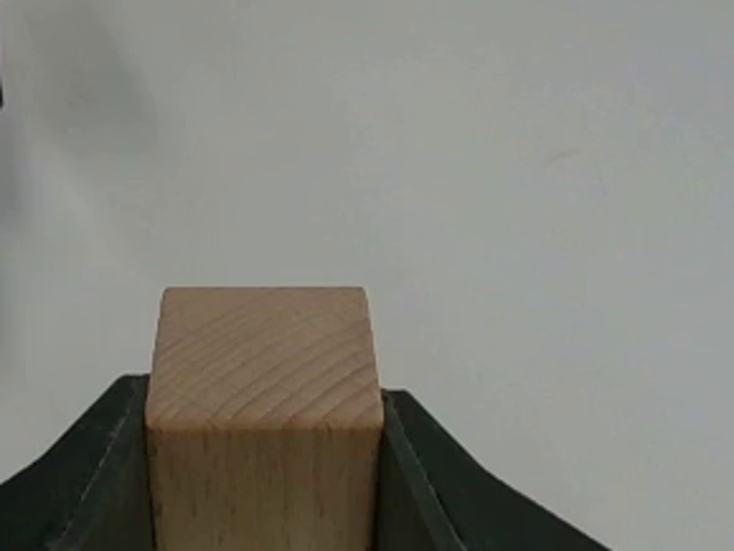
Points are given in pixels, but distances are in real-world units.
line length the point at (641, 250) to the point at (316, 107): 16.9cm.
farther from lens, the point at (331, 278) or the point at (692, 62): The point at (692, 62).
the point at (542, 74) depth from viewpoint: 51.0cm.
